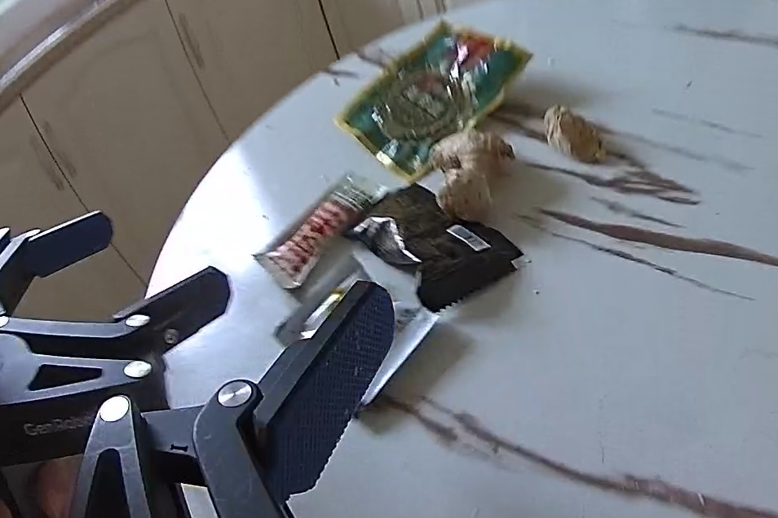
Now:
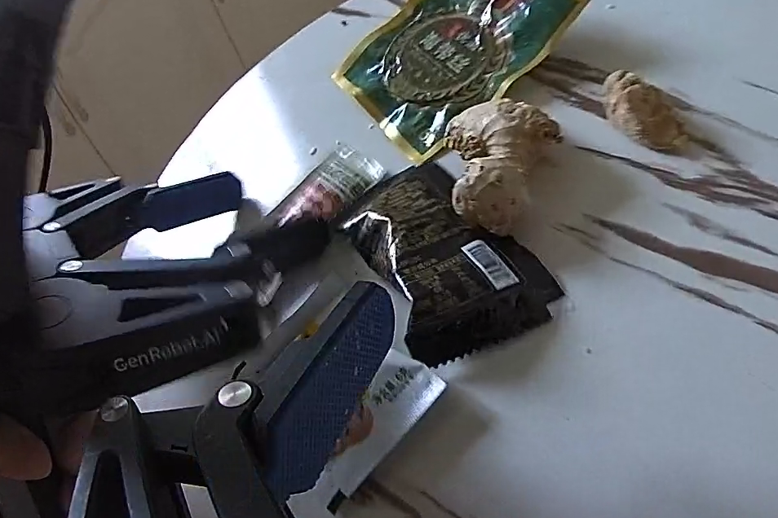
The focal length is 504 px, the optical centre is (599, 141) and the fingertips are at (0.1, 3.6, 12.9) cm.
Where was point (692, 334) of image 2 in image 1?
[613, 278]
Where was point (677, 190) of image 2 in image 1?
[598, 188]
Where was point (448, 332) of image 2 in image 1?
[440, 283]
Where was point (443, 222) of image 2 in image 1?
[430, 217]
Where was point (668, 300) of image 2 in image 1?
[594, 257]
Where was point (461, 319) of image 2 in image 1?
[453, 271]
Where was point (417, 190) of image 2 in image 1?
[407, 201]
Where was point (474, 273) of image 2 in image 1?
[458, 242]
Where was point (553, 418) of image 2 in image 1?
[517, 340]
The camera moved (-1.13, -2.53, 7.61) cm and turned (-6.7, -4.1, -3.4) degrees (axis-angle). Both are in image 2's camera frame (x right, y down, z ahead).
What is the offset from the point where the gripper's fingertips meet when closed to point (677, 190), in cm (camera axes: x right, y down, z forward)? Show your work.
In image 1: (598, 188)
Lens distortion: small
With the camera's turn undone = (598, 188) rotated by (6.7, 4.1, 3.4) degrees = (633, 130)
Parallax in y = 130 - 190 = -60 px
Pixels from centre = 130 - 141 = -11 px
Depth = (focal length * move down - pixels from centre * move ahead) / parallax = (504 * (-2.53) - (-11) * 7.61) / (-60) = (-1275.12 - (-83.71)) / (-60) = -1191.41 / (-60) = 19.9 cm
Right of the camera = (x - centre x) * depth / focal length = (677 - 599) * 19.9 / 504 = 3.1 cm
Down from the camera = (y - centre y) * depth / focal length = (190 - 141) * 19.9 / 504 = 1.9 cm
From the fingertips = (right, down, depth) - fingertips = (3.1, 1.9, 19.9) - (0.1, 3.6, 12.9) = (3.0, -1.7, 7.0) cm
Would closing now pinch that exact spot? no
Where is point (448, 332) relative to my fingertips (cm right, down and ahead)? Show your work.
In image 1: (440, 283)
Lens distortion: significant, but it mostly cancels in the depth
With the camera's turn undone = (440, 283) rotated by (6.7, 4.1, 3.4) degrees = (476, 211)
Parallax in y = 211 - 332 = -121 px
Pixels from centre = 211 - 141 = 70 px
Depth = (focal length * move down - pixels from centre * move ahead) / parallax = (504 * (-2.53) - 70 * 7.61) / (-121) = (-1275.12 - 532.7) / (-121) = -1807.82 / (-121) = 14.9 cm
Right of the camera: about -4.9 cm
Down from the camera: about 6.2 cm
From the fingertips = (right, down, depth) - fingertips = (-4.9, 6.2, 14.9) - (0.1, 3.6, 12.9) = (-5.0, 2.6, 2.0) cm
Would closing now pinch that exact spot? no
